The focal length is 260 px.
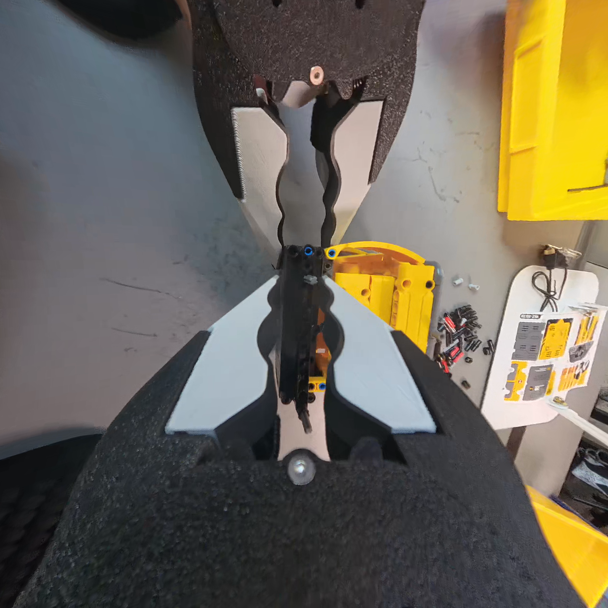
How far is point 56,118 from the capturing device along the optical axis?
168mm

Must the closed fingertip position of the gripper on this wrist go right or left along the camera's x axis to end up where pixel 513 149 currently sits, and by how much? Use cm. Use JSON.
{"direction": "right", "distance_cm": 19.3}

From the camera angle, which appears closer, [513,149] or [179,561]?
[179,561]

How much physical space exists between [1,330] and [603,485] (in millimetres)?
2575

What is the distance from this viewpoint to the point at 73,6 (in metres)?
0.15

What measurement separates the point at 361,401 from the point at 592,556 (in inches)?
21.68

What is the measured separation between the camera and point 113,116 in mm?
176

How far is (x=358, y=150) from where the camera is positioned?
0.13m

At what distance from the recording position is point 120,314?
0.661 ft

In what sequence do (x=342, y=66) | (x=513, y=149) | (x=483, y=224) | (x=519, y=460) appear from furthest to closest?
(x=519, y=460)
(x=483, y=224)
(x=513, y=149)
(x=342, y=66)

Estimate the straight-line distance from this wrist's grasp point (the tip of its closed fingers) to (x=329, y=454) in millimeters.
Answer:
226

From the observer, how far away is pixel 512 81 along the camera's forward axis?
0.23m

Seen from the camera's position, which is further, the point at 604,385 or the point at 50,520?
the point at 604,385

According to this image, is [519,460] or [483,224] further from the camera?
[519,460]

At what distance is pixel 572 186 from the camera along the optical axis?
0.30 metres

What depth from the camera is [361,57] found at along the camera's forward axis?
4.04 inches

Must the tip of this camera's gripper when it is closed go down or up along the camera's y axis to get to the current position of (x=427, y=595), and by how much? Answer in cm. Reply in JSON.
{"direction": "down", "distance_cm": 5.7}

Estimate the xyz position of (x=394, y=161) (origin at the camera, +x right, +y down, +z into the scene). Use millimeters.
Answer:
(85, -134, 240)

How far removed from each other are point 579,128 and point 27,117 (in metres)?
0.51

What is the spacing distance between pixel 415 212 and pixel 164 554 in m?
0.29

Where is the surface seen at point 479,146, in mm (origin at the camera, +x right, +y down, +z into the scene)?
(181, -162, 262)

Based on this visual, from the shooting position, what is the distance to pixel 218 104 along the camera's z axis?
0.352 ft

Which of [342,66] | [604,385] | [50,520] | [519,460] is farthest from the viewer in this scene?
[604,385]

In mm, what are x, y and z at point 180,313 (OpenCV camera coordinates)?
(-103, 8, 214)

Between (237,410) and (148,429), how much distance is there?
2.1 centimetres

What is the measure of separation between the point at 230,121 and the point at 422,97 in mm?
217

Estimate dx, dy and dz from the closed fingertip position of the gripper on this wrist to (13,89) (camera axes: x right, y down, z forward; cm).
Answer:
(-18.1, -12.0, 0.7)
